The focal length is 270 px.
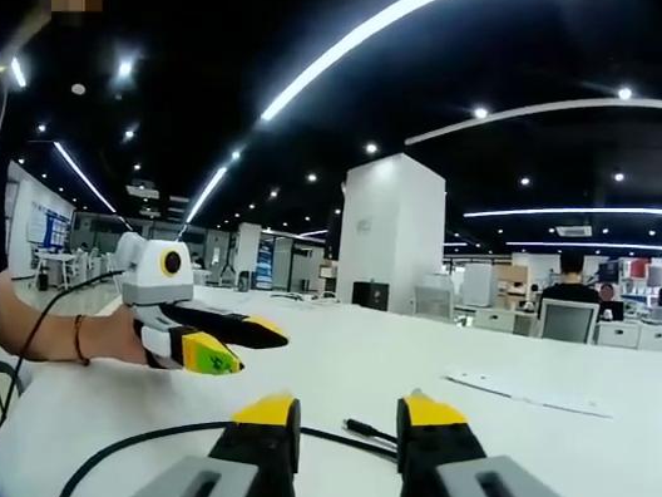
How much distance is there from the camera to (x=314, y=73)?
6.078 feet

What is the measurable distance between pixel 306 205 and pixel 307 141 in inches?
83.71

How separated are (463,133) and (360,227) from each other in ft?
5.780

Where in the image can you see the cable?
[127, 442]

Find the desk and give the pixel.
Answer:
(593, 453)

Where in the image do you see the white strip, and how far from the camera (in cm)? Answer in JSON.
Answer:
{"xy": [530, 397], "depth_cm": 24.5}

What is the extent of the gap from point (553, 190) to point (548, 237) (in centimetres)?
206.5

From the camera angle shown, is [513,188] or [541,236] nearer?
[513,188]

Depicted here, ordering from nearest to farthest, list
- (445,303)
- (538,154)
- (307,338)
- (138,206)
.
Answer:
(307,338) < (445,303) < (538,154) < (138,206)

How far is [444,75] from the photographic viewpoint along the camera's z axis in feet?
6.261

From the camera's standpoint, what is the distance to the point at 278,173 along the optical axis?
14.406 ft

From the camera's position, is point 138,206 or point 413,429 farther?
point 138,206

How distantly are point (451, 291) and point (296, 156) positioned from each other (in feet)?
9.437

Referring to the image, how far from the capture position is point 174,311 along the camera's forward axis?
0.765 feet

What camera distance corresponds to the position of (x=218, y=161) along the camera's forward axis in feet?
13.008

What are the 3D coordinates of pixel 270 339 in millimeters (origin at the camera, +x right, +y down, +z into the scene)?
(-56, 82, 226)

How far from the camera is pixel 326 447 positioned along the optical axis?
0.580 feet

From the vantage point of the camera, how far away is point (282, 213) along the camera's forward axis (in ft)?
18.181

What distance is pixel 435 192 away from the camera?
130.81 inches

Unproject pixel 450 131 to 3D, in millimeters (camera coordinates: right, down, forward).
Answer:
(1318, -1355, 2558)
